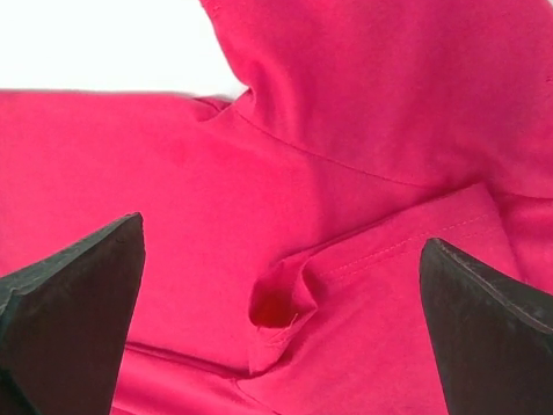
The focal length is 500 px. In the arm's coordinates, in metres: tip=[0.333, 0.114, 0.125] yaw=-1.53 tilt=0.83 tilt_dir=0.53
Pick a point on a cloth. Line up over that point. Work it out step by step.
Cloth: pixel (435, 119)
Spot straight below the gripper: (380, 190)
Gap right in the image ≈ 0.024 m
Gap up in the image ≈ 0.034 m
Image right, in the arm's axes = (cos(yaw), sin(yaw)) = (cos(-1.53), sin(-1.53)) = (0.041, -0.999)
Image up, in the arm's axes = (-sin(yaw), cos(yaw)) = (0.999, 0.041)
Move = gap right · image right + gap up · image up = 0.024 · (0.041, -0.999) + 0.034 · (0.999, 0.041) = (0.035, -0.023) m
Target = tip + move = (0.333, 0.114) + (0.035, -0.023) = (0.368, 0.091) m
Length of the move = √(0.035² + (-0.023)²) = 0.042 m
Lined up already (within 0.02 m)? 0.042 ≥ 0.02, so no
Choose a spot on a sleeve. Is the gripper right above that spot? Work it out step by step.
Sleeve: pixel (417, 70)
Spot straight below the gripper: (380, 190)
Gap right in the image ≈ 0.016 m
Gap up in the image ≈ 0.056 m
Image right, in the arm's axes = (cos(yaw), sin(yaw)) = (cos(-1.53), sin(-1.53)) = (0.041, -0.999)
Image up, in the arm's axes = (-sin(yaw), cos(yaw)) = (0.999, 0.041)
Move = gap right · image right + gap up · image up = 0.016 · (0.041, -0.999) + 0.056 · (0.999, 0.041) = (0.057, -0.014) m
Target = tip + move = (0.333, 0.114) + (0.057, -0.014) = (0.390, 0.100) m
Length of the move = √(0.057² + (-0.014)²) = 0.059 m
Lined up (within 0.02 m)? 0.059 ≥ 0.02, so no
